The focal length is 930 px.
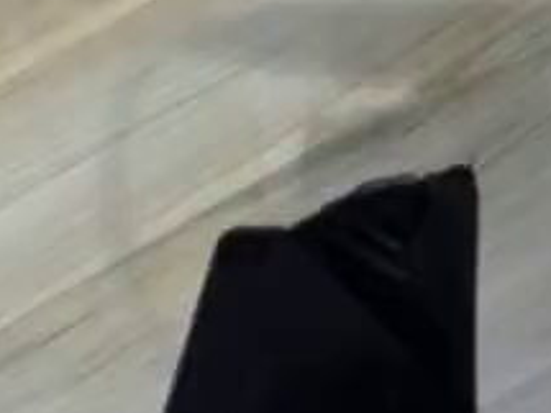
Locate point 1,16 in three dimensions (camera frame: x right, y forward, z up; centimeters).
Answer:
(-11.6, 43.5, 8.3)

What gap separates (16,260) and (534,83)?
239 mm

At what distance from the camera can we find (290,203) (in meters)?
0.421

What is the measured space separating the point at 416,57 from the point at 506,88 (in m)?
0.042

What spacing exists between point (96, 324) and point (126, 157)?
74 millimetres

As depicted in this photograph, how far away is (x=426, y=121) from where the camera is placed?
0.408 meters

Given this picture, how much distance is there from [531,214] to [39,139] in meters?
0.217

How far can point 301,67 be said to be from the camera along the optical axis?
1.362 ft

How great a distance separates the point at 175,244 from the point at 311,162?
0.226 feet

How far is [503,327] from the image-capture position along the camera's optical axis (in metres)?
0.410

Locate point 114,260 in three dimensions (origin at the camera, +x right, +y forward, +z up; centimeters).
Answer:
(-6.7, 43.5, -2.2)

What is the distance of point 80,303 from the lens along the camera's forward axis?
17.27 inches

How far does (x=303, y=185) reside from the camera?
0.419 metres

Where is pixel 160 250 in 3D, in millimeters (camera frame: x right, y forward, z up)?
(-48, 431, -18)

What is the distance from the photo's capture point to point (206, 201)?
1.400ft

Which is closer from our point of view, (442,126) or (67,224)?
(442,126)

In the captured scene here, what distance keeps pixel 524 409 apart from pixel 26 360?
0.218m

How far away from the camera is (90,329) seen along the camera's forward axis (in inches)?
17.28

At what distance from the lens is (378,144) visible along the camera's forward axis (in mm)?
412
